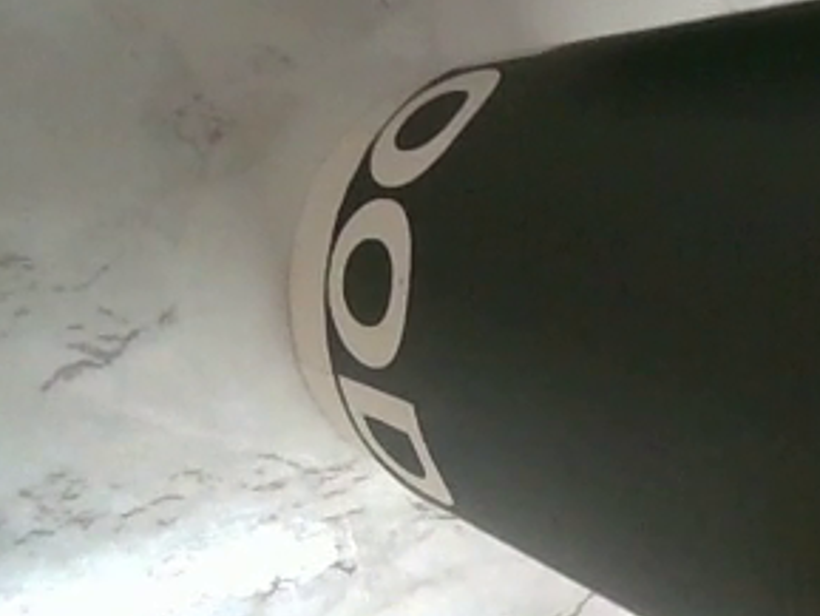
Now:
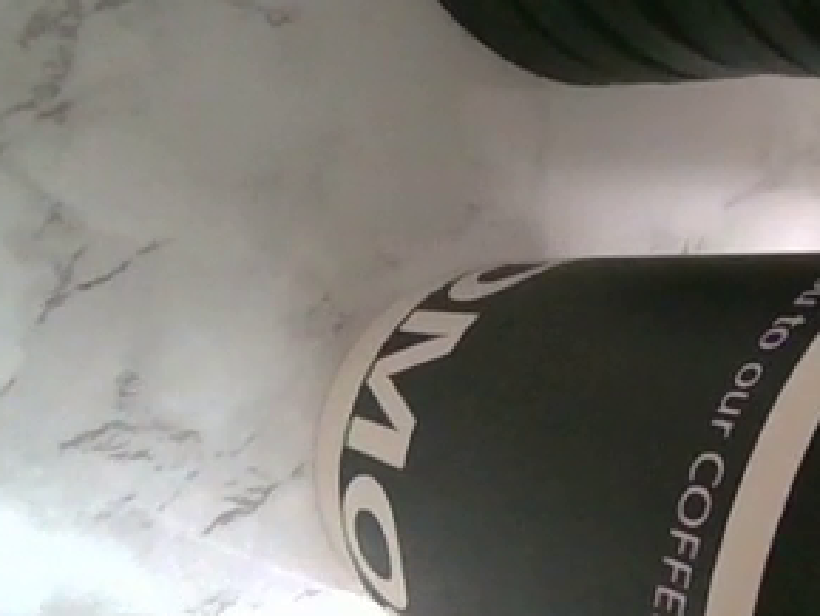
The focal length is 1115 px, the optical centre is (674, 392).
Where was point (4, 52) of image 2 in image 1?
out of view
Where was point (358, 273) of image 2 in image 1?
[240, 69]
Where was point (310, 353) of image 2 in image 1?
[185, 163]
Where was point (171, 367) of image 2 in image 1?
out of view
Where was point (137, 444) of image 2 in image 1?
out of view
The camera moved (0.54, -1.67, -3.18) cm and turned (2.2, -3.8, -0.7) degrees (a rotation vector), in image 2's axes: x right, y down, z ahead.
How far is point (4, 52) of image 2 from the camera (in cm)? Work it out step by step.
Match in image 1: out of view, so can't triangulate
Estimated depth ≈ 13.5 cm
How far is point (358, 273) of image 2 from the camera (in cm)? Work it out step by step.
Match in image 1: (240, 69)
Lens distortion: small
Corrected for the turn = (240, 69) rotated by (-2.2, 3.8, 0.7) degrees = (331, 117)
Disparity in y = 117 - 273 = -156 px
Pixels from centre = 117 - 392 = -275 px
Depth = (focal length * move down - pixels from centre * move ahead) / disparity = (1115 * (-1.67) - (-275) * (-3.18)) / (-156) = (-1862.05 - 874.5) / (-156) = -2736.55 / (-156) = 17.5 cm
